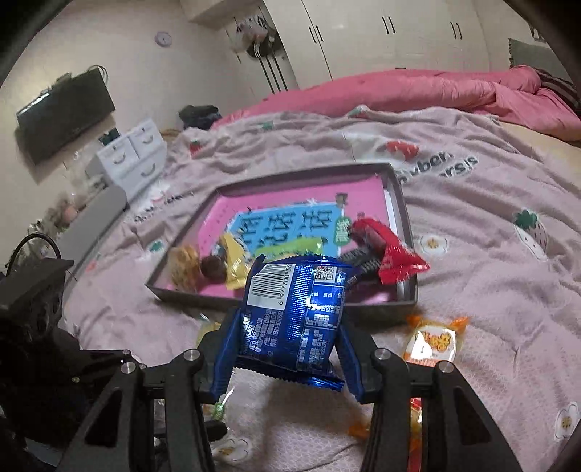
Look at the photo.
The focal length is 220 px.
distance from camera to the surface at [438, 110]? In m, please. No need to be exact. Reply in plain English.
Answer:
The camera sees the surface at [438, 110] at a depth of 0.36 m.
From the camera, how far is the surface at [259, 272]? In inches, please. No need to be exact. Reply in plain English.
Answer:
Measured from the camera, the surface at [259, 272] is 5 in away.
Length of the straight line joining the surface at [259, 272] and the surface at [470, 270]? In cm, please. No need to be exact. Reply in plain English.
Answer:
The real-world distance between the surface at [259, 272] and the surface at [470, 270] is approximately 19 cm.
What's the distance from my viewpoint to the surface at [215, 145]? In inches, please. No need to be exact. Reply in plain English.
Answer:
The z-distance from the camera to the surface at [215, 145] is 24 in.
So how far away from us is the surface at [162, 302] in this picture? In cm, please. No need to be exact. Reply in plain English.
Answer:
Relative to the camera, the surface at [162, 302] sits at a depth of 26 cm.
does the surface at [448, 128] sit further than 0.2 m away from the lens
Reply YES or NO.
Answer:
YES
